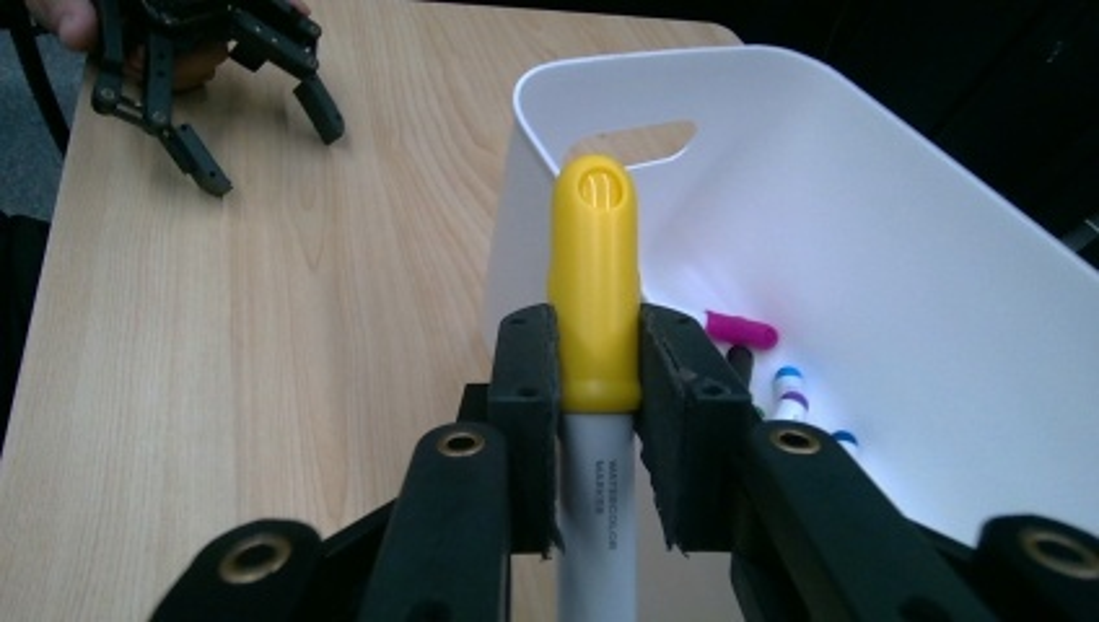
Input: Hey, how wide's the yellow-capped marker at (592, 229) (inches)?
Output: Approximately 0.7 in
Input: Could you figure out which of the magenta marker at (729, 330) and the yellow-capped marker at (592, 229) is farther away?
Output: The magenta marker
